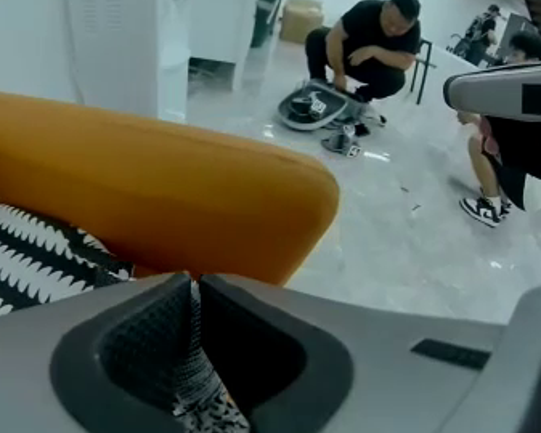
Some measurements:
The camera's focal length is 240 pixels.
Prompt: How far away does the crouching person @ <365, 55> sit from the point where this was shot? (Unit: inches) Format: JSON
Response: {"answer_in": 50.9}

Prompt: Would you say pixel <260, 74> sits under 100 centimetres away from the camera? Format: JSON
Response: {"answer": false}

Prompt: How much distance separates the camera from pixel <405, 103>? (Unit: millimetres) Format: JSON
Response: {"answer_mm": 2232}

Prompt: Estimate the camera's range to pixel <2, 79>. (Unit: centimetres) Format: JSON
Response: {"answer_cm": 25.9}

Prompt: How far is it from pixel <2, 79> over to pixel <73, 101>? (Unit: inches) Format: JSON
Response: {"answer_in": 10.7}

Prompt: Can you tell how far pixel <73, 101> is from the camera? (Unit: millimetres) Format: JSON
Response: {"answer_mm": 524}

